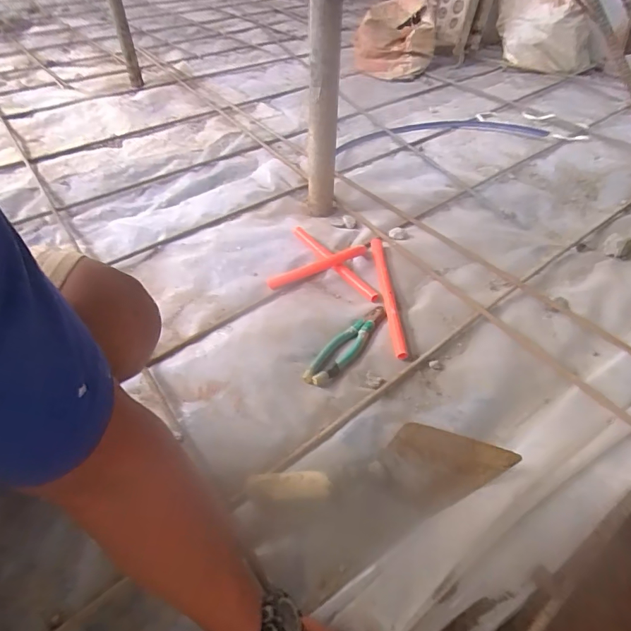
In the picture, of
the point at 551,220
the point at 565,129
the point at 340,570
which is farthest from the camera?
the point at 565,129

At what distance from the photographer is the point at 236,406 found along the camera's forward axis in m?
0.665

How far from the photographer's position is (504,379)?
2.335ft

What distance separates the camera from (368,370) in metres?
0.711

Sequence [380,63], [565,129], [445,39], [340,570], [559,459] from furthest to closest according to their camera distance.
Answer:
1. [445,39]
2. [380,63]
3. [565,129]
4. [559,459]
5. [340,570]

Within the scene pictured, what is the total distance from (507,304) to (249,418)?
0.547m

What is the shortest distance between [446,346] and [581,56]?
1.987m

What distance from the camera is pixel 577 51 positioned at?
1932mm

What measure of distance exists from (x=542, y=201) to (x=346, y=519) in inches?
39.16

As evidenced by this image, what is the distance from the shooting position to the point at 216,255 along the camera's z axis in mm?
951

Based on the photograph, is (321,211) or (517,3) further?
(517,3)

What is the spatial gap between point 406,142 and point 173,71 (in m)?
1.157

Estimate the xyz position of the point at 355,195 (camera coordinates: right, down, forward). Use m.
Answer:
(0.106, -0.319, 1.147)

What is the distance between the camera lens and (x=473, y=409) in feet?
2.190

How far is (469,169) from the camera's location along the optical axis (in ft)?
4.141

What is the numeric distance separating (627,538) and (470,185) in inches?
35.45

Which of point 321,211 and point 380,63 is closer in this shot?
point 321,211

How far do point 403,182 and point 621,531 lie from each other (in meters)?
0.922

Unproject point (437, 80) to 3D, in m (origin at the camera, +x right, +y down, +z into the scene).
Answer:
(0.533, -1.025, 1.872)

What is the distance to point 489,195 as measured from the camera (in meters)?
1.138

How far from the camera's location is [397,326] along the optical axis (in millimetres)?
774

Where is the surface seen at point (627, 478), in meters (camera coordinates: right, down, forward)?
(0.402, 0.211, 0.555)

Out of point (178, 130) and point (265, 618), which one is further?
point (178, 130)
